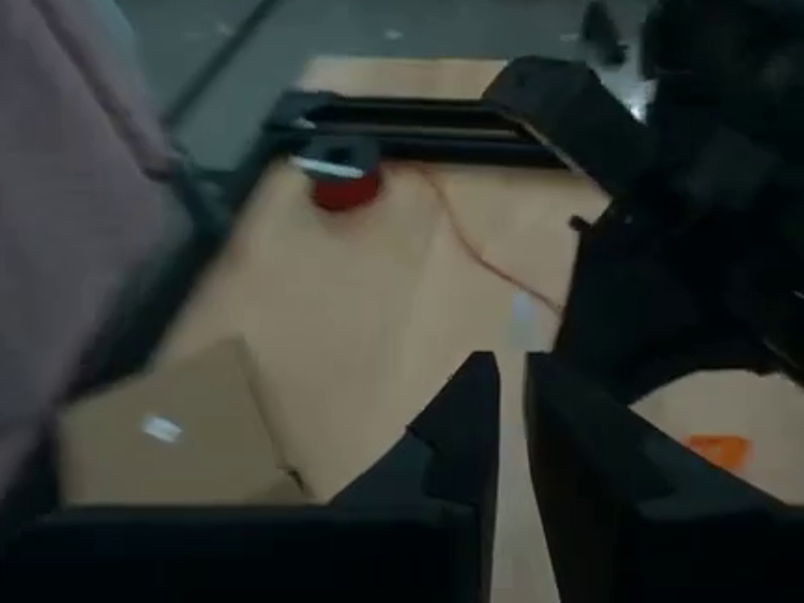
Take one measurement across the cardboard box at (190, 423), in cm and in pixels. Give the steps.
Real size ≈ 11.3 cm
Edge pixels: (60, 426), (264, 422)
Size in the image = √((264 - 60)² + (426 - 422)²) = 204 px
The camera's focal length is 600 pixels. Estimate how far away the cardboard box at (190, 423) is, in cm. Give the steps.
Depth = focal length · real size / size in the image = 600 · 11.3 / 204 = 33.2 cm
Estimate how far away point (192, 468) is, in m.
0.302
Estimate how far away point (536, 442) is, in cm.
9.1
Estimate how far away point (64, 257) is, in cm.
108.5
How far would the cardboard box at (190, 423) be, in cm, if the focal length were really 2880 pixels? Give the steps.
Depth = focal length · real size / size in the image = 2880 · 11.3 / 204 = 159.5 cm
